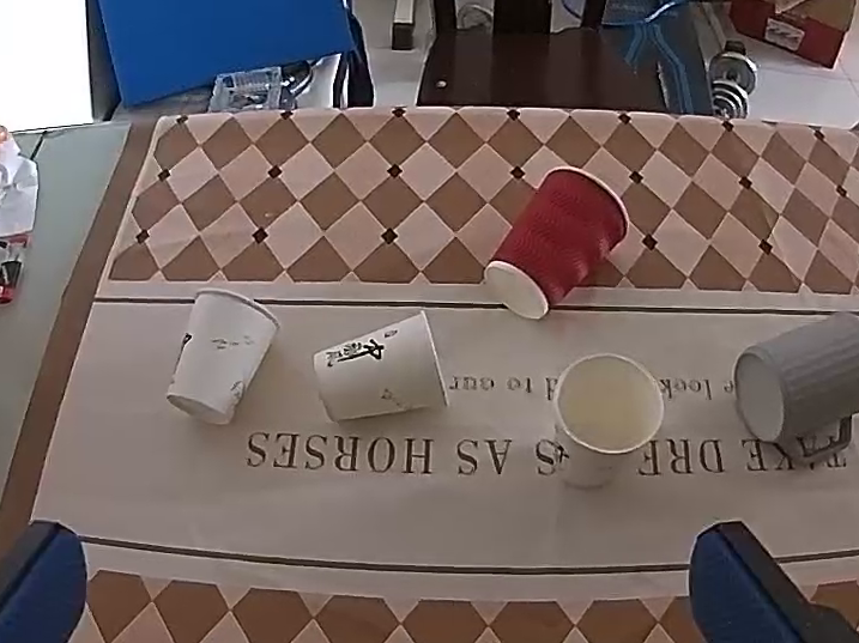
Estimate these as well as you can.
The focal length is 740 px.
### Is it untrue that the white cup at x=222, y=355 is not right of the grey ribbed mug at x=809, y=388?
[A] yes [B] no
[B]

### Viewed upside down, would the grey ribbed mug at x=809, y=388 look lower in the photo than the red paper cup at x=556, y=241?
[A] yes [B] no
[B]

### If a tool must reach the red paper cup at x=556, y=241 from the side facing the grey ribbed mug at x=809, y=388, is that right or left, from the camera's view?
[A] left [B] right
[B]

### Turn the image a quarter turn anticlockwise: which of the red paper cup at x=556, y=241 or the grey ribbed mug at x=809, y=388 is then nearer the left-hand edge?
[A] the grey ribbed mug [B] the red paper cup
[B]

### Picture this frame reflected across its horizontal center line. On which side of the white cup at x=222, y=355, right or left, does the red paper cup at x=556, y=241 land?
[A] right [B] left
[A]

